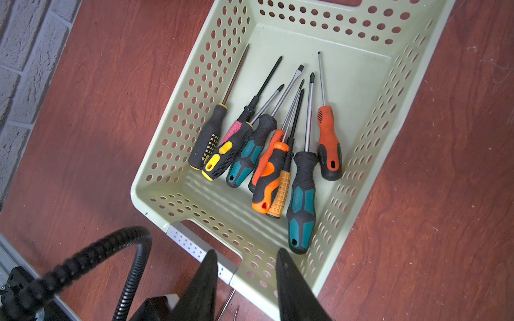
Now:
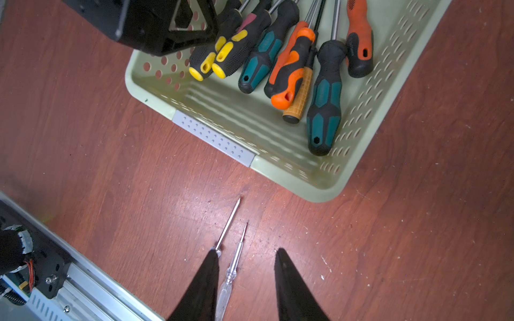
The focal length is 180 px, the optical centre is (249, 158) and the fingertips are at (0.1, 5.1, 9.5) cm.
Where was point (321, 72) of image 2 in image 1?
[296, 178]
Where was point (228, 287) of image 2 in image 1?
out of view
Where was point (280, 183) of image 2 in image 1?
[255, 302]
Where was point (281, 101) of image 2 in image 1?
[259, 209]
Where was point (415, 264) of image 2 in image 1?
out of view
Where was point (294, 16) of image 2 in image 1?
[272, 126]
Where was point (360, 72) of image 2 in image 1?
[332, 178]
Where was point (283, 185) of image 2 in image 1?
[257, 305]
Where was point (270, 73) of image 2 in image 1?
[253, 173]
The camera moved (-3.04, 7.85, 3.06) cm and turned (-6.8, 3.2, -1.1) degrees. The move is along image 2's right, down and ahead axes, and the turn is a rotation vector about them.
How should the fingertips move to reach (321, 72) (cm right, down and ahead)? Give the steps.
In image 1: (296, 178)
Lens distortion: small, but non-square pixels can throw off triangulation
Depth by eye ~ 18.6 cm
Right of the camera ~ 7.4 cm
Down from the camera ~ -8.3 cm
Offset = (right, down, depth) - fingertips = (7.4, -8.3, 18.6) - (0.1, 5.1, 9.5) = (7.3, -13.4, 9.1) cm
Would the fingertips close on that exact spot? no
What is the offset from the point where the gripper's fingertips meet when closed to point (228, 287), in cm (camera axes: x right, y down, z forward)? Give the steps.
In image 1: out of view, so can't triangulate
Depth by eye ~ 22.6 cm
Right of the camera ~ -2.7 cm
Down from the camera ~ 15.1 cm
Offset = (right, down, depth) - fingertips = (-2.7, 15.1, 22.6) - (0.1, 5.1, 9.5) = (-2.8, 10.0, 13.1) cm
Would the fingertips close on that exact spot? no
